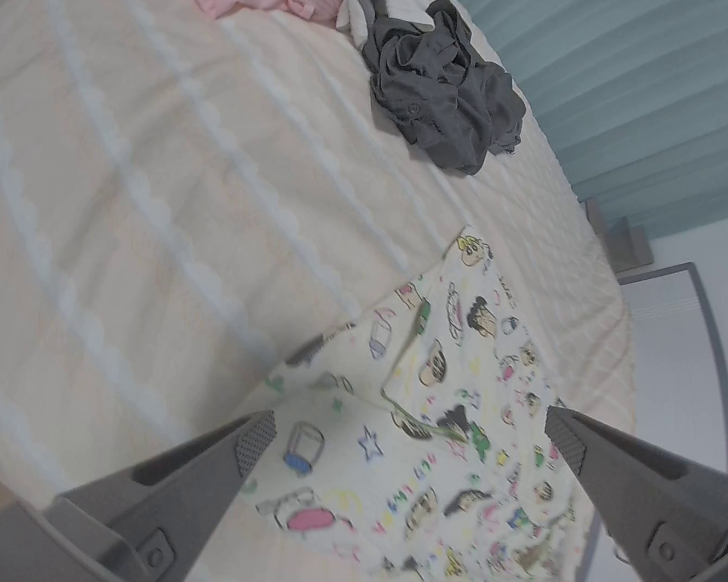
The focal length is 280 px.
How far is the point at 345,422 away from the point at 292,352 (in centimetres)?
6.3

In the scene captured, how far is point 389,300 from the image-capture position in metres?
0.255

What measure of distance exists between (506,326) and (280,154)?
361 millimetres

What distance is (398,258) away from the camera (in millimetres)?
280

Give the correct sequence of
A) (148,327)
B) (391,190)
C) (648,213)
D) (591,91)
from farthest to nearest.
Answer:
(648,213) > (591,91) > (391,190) > (148,327)

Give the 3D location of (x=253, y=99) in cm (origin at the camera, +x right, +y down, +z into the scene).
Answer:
(-10.4, -16.8, 21.8)

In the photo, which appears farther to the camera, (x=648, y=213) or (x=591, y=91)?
(x=648, y=213)

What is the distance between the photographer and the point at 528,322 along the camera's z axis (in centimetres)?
43.1

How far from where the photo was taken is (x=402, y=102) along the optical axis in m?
0.290

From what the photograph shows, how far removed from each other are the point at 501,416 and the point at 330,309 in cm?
26.9

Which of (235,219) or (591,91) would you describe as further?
(591,91)

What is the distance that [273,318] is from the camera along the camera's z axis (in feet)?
0.663

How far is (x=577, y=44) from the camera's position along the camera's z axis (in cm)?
73.4

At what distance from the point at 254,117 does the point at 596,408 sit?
80.6cm

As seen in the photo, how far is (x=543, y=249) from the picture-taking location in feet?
1.819

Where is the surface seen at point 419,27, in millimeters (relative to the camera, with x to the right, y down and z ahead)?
(60, -351, 282)

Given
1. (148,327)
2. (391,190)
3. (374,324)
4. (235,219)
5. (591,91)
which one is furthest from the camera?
(591,91)

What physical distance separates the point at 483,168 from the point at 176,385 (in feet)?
1.714

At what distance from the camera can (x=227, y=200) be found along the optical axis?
0.196 metres

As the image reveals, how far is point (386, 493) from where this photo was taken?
0.184 metres

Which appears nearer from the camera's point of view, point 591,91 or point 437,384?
point 437,384

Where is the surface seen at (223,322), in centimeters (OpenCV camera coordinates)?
(-9.3, 2.1, 18.1)

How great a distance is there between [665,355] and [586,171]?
99.0 cm
